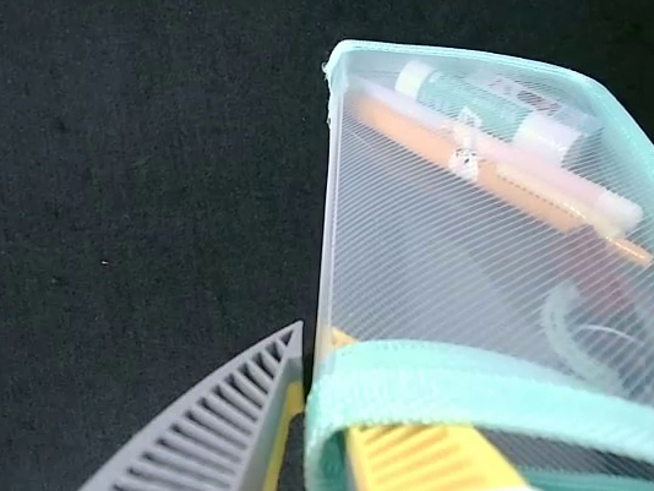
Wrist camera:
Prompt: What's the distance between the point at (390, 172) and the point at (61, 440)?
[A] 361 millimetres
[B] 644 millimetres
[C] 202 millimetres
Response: [C]

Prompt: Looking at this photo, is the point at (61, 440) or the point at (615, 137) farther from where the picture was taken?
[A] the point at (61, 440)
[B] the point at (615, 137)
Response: [A]

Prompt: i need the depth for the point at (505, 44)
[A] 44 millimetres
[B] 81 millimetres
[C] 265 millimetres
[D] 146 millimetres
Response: [C]

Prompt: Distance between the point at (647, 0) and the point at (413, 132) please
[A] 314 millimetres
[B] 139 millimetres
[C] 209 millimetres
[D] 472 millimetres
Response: [B]

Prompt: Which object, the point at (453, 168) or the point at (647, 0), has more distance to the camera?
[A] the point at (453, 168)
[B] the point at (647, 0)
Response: [B]

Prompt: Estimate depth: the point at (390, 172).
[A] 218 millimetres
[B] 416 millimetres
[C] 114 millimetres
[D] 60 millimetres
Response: [A]

